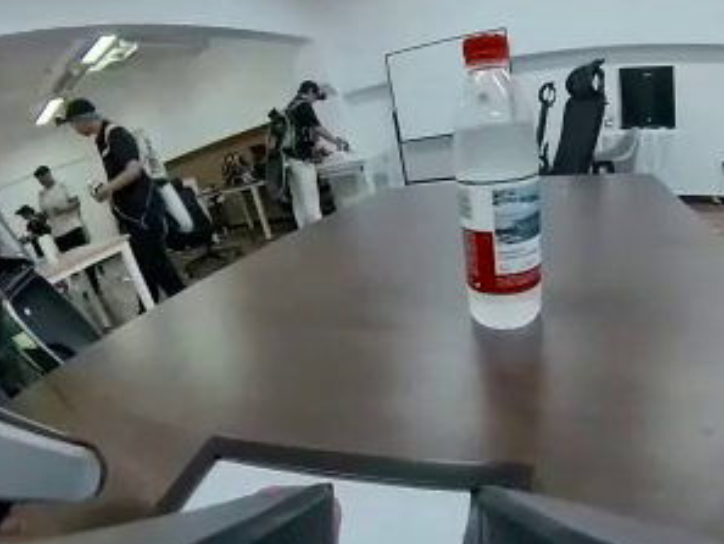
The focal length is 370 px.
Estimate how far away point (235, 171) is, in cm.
406.6
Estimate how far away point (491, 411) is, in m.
0.23
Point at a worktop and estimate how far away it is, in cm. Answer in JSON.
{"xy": [661, 357], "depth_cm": 23.8}
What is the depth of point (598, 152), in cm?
222.2
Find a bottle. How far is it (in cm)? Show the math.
Position in the image: (498, 223)
Endpoints: (454, 182), (539, 178)
Span in pixels = √((539 − 454)² + (182 − 178)²) = 85 px
Physical span ≈ 6.2 cm
Distance = focal length × physical span ÷ span in pixels = 370 × 6.2 ÷ 85 = 27.0 cm
